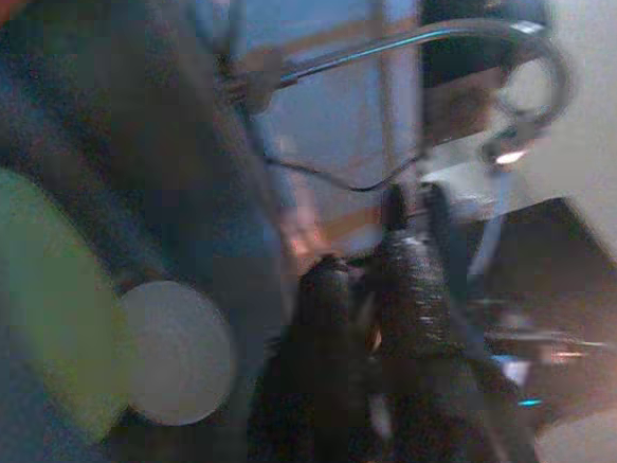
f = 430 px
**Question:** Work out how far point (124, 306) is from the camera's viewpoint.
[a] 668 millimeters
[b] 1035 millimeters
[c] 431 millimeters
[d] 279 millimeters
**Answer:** c

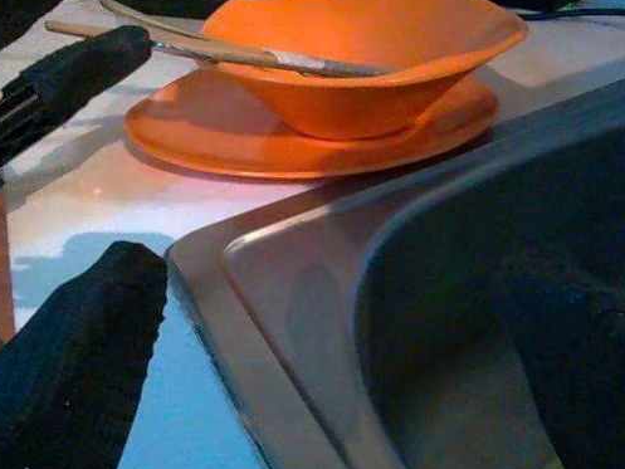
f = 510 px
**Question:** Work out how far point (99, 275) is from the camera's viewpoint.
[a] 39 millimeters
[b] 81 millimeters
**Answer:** b

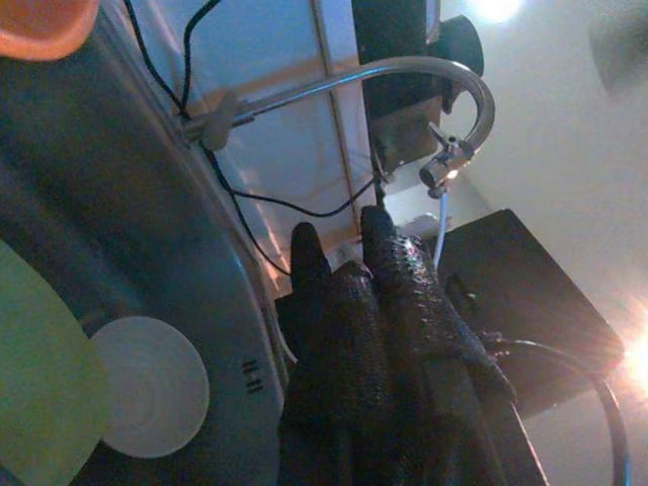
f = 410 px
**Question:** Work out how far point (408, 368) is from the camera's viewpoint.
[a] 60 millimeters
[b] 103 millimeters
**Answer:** a

